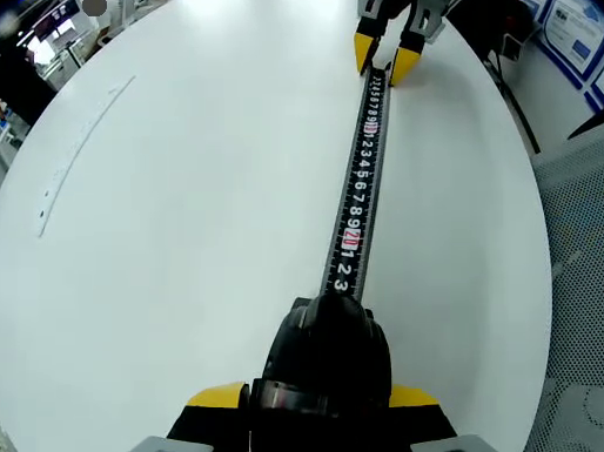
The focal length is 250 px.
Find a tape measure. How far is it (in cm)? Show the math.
Location: (354, 223)
Endpoints: (344, 179), (379, 186)
Apparent size = √((379 − 344)² + (186 − 179)²) = 36 px
Physical size ≈ 2.5 cm
Distance = focal length × physical size / apparent size = 250 × 2.5 / 36 = 17.4 cm
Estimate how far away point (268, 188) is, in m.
0.174
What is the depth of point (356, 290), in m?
0.151
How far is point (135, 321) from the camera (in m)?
0.149
